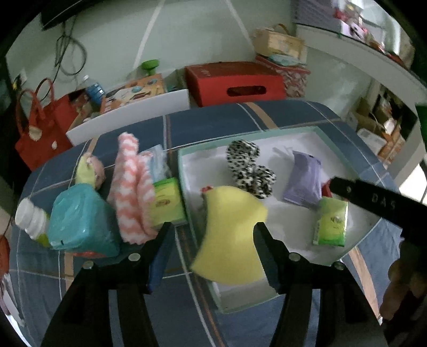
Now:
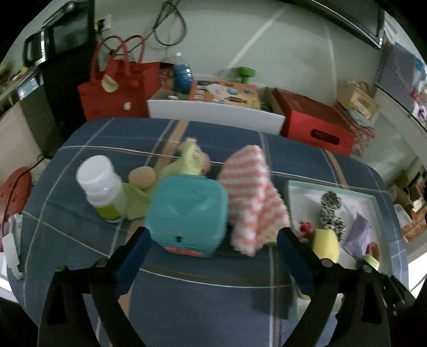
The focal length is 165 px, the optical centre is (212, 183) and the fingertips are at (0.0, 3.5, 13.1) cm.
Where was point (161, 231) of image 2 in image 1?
[54, 240]
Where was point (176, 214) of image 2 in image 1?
[58, 223]
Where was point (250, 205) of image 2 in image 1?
[119, 193]
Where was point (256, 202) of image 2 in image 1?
[124, 187]
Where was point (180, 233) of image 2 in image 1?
[61, 237]
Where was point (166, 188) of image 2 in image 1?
[55, 205]
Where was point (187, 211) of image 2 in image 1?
[63, 217]
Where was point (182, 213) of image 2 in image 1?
[61, 221]
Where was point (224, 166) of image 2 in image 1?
[115, 164]
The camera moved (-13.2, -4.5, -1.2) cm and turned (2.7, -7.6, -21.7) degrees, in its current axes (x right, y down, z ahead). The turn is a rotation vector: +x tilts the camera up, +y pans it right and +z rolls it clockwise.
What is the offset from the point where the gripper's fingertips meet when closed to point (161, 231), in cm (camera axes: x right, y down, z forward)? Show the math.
Match in image 1: (54, 240)
Lens distortion: too large to triangulate
Depth by eye ≈ 14.9 cm
Right of the camera ≈ -4.9 cm
Down from the camera ≈ 4.6 cm
From the fingertips = (right, down, depth) - fingertips = (-4.9, 4.6, 14.9) - (0.0, 3.5, 13.1) = (-4.9, 1.1, 1.8) cm
Between the fingers? no
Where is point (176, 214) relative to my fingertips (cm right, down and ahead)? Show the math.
Match in image 1: (58, 223)
Lens distortion: too large to triangulate
Depth by eye ≈ 15.8 cm
Right of the camera ≈ -3.7 cm
Down from the camera ≈ 3.1 cm
From the fingertips = (right, down, depth) - fingertips = (-3.7, 3.1, 15.8) - (0.0, 3.5, 13.1) = (-3.7, -0.4, 2.7) cm
Between the fingers? no
